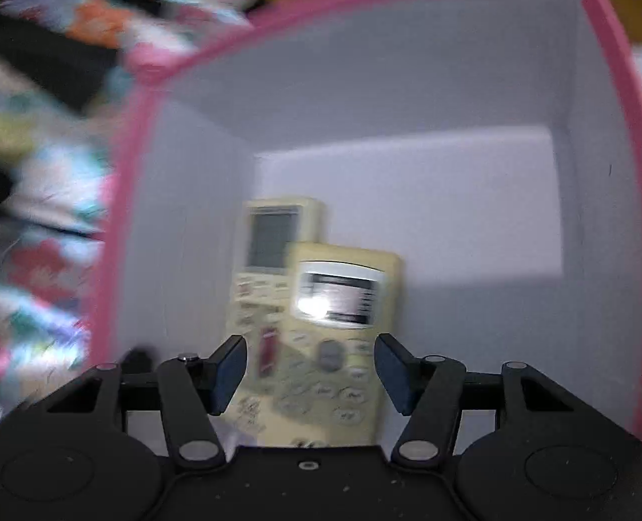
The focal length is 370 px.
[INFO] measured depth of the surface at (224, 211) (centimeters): 22.8
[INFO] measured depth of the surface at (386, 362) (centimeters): 11.6
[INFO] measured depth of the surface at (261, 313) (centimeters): 21.7
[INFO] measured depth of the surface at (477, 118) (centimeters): 18.2
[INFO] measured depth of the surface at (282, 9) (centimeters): 12.8
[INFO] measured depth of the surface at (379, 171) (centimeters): 21.8
